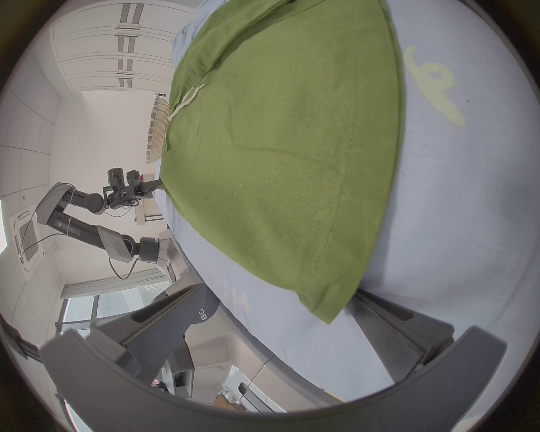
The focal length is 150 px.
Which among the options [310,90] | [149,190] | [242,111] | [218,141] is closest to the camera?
[310,90]

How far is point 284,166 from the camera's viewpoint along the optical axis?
9.1cm

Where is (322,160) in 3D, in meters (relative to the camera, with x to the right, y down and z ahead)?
(0.029, -0.030, 0.074)

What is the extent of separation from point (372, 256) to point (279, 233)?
0.06 meters

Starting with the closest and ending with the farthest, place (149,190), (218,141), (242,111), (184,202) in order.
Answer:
1. (242,111)
2. (218,141)
3. (184,202)
4. (149,190)

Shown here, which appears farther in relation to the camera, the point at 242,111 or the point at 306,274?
the point at 242,111

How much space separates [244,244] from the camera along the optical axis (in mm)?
117

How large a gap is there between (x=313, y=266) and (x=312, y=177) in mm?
51

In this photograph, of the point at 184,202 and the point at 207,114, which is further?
the point at 184,202

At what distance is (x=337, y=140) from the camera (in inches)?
2.60

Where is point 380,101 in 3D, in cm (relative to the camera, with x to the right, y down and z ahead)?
(5.3, -5.4, 4.7)

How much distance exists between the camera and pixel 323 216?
0.07 metres

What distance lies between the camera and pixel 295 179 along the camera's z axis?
8.7cm

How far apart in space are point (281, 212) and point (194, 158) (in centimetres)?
17.2

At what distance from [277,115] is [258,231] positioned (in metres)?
0.09

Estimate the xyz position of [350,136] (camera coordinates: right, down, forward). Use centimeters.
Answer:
(4.0, -3.9, 6.1)

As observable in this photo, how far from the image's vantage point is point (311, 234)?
3.20 inches

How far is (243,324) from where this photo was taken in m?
0.16

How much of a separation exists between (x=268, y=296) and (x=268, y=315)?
0.02 m

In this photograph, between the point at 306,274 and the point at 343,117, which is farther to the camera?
the point at 306,274

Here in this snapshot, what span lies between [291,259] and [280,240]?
0.01 metres

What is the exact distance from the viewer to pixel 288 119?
0.09m

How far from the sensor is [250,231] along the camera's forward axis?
116 mm
